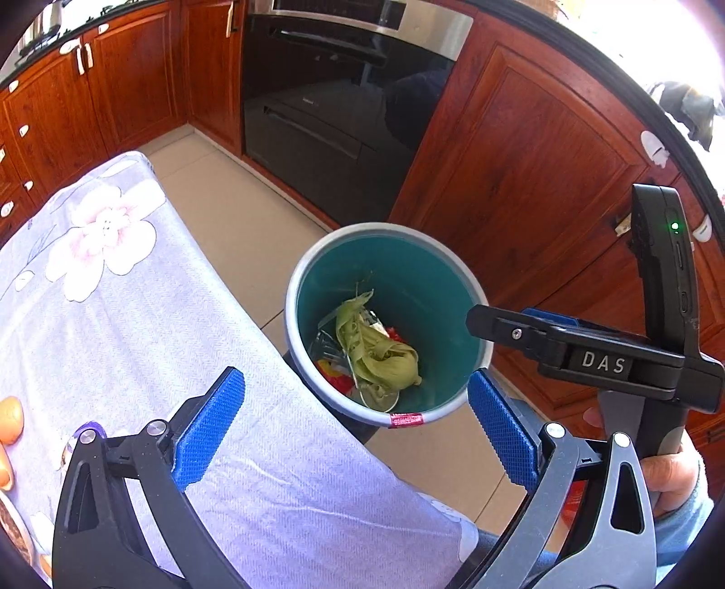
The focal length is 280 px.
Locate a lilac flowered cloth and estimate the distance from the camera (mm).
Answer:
(136, 317), 167 mm

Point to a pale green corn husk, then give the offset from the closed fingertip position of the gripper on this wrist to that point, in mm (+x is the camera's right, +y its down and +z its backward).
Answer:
(381, 358), offset (39, 57, -261)

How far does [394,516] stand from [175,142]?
1.46 meters

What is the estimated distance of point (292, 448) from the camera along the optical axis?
0.15 m

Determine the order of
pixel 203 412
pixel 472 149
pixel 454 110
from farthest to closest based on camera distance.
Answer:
pixel 472 149 > pixel 454 110 > pixel 203 412

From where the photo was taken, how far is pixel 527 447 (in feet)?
0.19

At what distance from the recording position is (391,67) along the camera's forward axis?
35.7cm

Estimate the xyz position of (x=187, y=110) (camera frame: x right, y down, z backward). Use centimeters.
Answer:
(-74.7, -82.3, -87.1)

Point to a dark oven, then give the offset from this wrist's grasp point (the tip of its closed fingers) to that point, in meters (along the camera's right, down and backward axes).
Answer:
(340, 113), offset (-0.029, -0.415, -0.367)

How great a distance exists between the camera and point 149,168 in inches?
9.96

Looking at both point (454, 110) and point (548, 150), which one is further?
point (454, 110)

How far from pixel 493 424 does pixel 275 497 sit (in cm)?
13.8

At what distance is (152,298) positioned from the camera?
17.8 cm

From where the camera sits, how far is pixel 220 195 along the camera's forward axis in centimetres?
85.8

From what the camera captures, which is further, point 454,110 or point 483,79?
point 454,110

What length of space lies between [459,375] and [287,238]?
67.6 cm

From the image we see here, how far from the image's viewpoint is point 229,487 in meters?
0.13

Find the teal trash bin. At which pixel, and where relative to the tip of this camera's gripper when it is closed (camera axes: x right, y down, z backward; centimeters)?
[385, 229], offset (3.8, -11.4, -20.0)

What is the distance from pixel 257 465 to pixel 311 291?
223 millimetres

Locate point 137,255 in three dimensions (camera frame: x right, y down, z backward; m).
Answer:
(-0.194, -0.035, -0.191)

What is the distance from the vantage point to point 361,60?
378 millimetres
